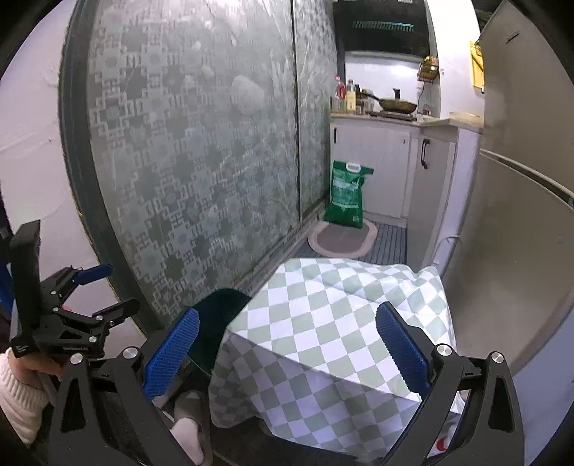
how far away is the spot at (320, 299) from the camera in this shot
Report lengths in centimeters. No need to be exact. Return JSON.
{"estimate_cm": 32}
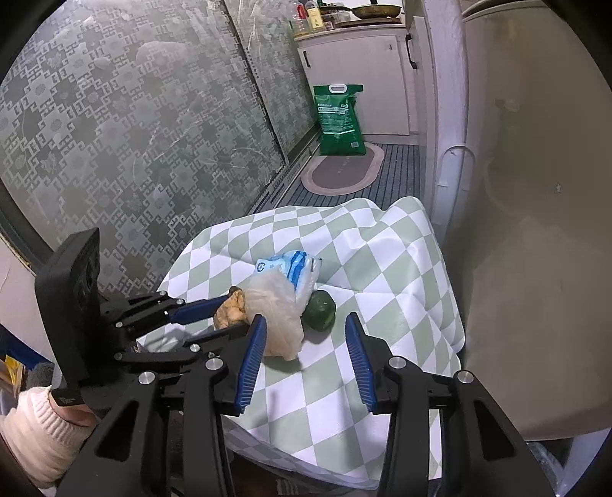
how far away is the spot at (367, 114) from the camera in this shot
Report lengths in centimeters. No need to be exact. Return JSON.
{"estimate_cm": 112}
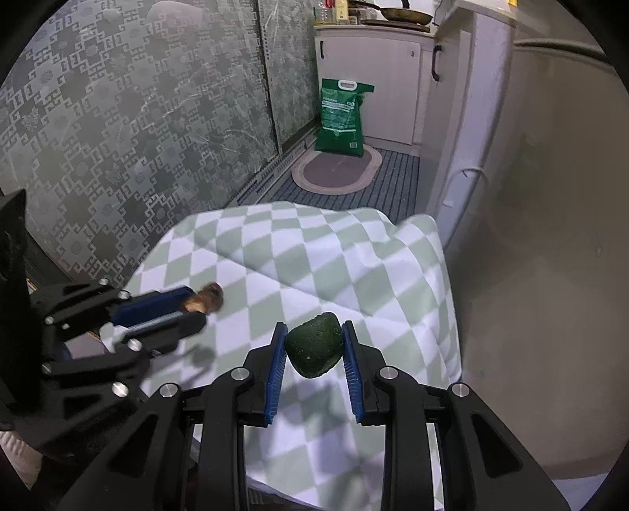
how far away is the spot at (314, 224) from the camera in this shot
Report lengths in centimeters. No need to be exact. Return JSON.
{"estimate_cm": 25}
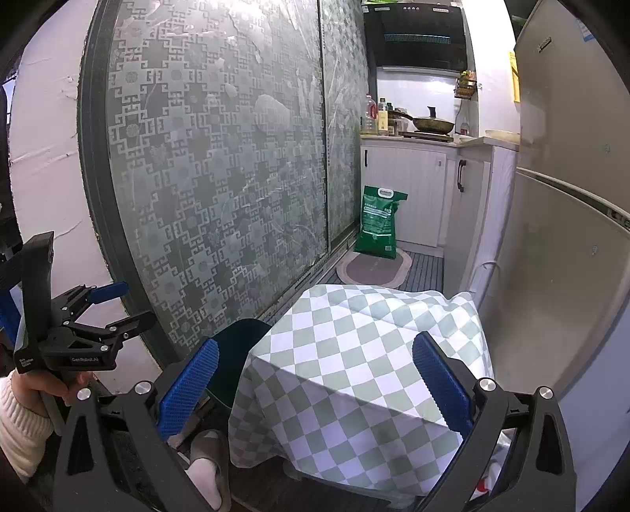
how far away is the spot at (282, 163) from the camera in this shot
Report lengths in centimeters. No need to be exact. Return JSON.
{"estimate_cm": 77}
